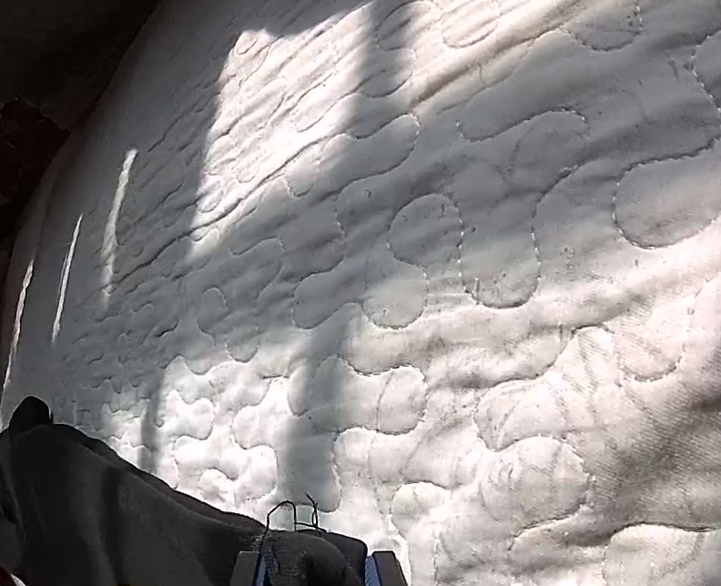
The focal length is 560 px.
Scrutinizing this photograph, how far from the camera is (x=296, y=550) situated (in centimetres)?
11.3

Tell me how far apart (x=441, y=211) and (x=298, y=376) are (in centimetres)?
6.4

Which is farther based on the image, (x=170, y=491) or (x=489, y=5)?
(x=170, y=491)

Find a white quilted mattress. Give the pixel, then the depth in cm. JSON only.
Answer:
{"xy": [614, 363], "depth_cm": 8.5}

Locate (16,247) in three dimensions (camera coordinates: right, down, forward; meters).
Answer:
(-0.530, -0.098, 0.764)

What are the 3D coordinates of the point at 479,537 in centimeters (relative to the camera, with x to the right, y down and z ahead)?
(2.4, 4.6, 9.9)

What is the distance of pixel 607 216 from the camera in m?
0.091

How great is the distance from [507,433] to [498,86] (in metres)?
0.073

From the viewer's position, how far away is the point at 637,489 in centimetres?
7.7

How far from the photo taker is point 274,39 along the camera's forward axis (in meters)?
0.196

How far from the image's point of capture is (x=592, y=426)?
0.281 feet

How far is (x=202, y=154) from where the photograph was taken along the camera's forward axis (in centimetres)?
22.4

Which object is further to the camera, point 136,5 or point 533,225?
point 136,5

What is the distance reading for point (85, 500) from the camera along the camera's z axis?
24.7 centimetres

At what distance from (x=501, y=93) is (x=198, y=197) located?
0.141 metres

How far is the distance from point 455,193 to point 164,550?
0.168 metres

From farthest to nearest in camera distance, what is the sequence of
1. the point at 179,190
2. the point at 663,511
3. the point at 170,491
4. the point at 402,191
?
the point at 179,190, the point at 170,491, the point at 402,191, the point at 663,511

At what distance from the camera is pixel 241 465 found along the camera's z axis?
0.569 ft
